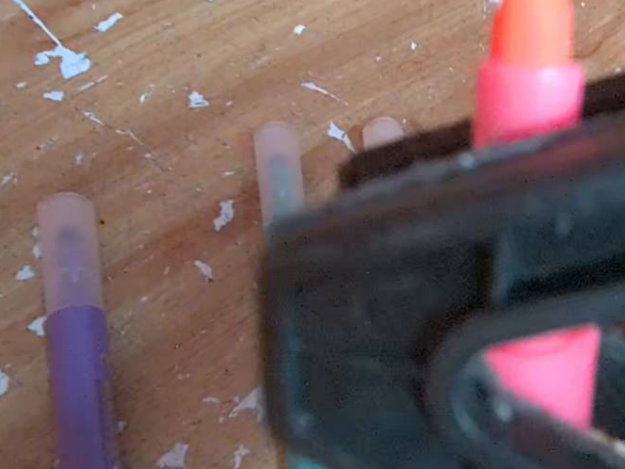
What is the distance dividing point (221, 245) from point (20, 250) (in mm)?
60

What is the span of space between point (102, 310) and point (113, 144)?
0.060 meters

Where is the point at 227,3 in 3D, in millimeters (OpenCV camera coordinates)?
(-30, -86, 278)

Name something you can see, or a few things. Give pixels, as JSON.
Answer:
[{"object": "pink pen", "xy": [536, 106]}, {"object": "clear cap", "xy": [70, 248]}]

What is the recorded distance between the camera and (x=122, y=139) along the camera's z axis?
0.838 ft

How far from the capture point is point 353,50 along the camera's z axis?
27.3 centimetres

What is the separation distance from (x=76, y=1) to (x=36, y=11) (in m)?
0.014

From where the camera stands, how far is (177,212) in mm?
246

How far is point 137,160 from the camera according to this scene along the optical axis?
0.253m

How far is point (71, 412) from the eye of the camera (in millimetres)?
211

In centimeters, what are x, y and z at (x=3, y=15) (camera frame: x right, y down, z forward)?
(-10.4, -7.3, 27.2)

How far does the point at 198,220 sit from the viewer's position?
0.804 feet

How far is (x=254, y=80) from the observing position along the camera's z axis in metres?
0.266

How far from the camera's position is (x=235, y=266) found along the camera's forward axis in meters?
0.239

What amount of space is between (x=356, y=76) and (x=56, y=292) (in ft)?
0.425
